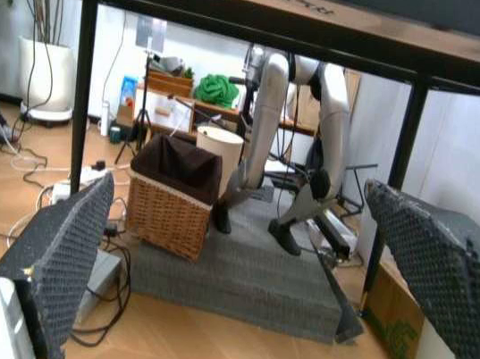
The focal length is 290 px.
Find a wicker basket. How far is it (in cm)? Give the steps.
Position in the image: (165, 217)
Opposite edges: (128, 201), (205, 234)
Size in pixels = sqrt((205 - 128)^2 + (234 - 201)^2) = 84 px
Actual size: about 29.2 cm
Distance from the camera = focal length * actual size / size in pixels = 290 * 29.2 / 84 = 100.8 cm
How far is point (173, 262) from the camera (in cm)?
105.2
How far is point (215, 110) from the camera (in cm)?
235.8
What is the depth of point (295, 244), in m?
1.30
